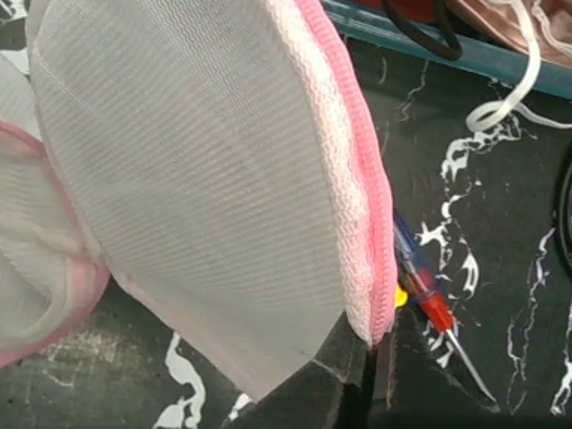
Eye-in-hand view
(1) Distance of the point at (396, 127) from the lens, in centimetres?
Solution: Depth: 38.8 centimetres.
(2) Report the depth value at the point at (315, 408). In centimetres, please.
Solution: Approximately 8.5 centimetres.
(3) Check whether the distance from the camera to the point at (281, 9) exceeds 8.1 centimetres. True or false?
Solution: True.
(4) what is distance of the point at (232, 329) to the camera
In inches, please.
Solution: It's about 7.0 inches away.
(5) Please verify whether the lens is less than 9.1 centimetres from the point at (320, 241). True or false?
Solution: False.
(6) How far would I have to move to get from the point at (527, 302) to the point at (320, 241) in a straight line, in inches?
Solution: About 13.1 inches.
